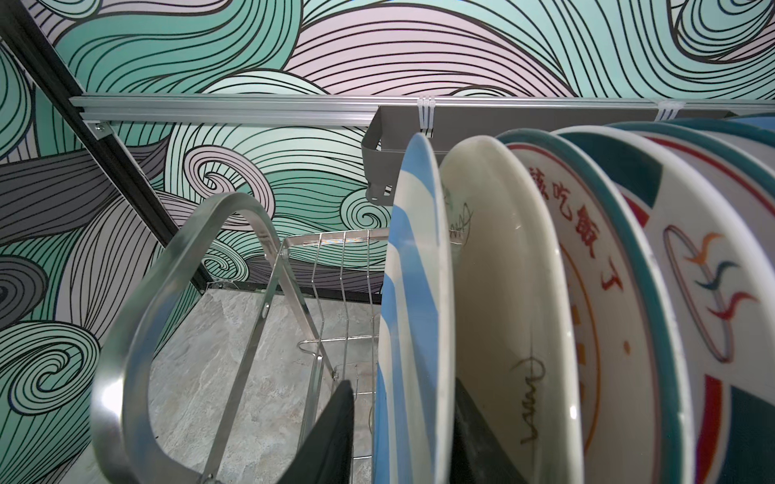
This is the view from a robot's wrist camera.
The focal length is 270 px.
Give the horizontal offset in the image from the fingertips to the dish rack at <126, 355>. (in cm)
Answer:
left by 11 cm
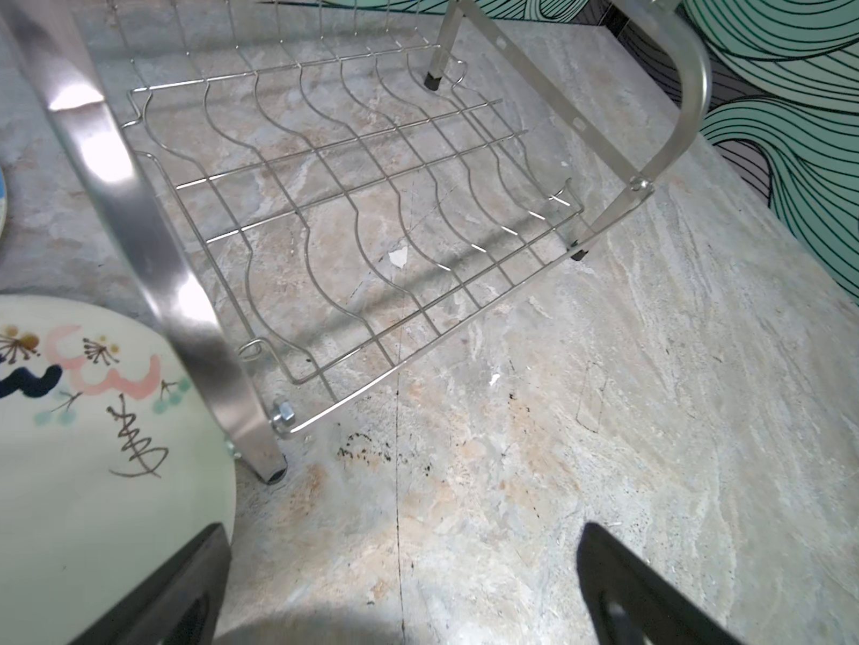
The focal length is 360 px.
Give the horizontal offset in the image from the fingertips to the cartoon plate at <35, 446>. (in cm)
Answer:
left by 17 cm
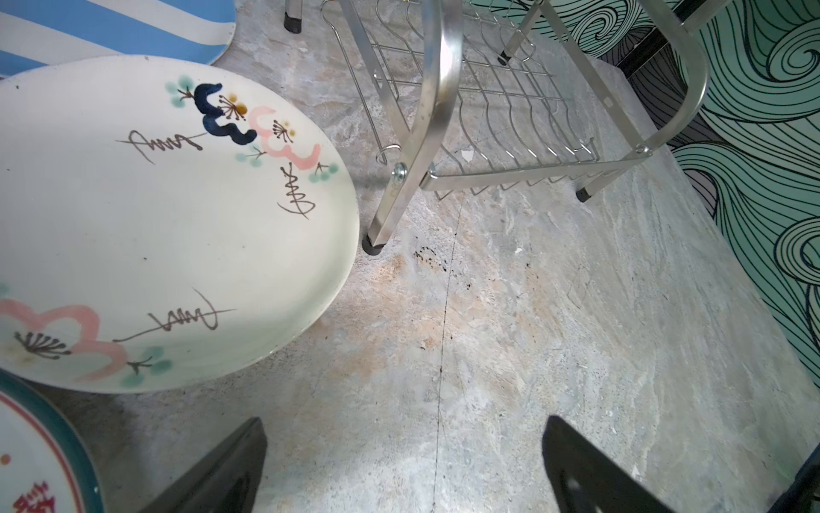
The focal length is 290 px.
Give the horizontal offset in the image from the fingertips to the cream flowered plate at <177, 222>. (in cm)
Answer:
left by 13 cm
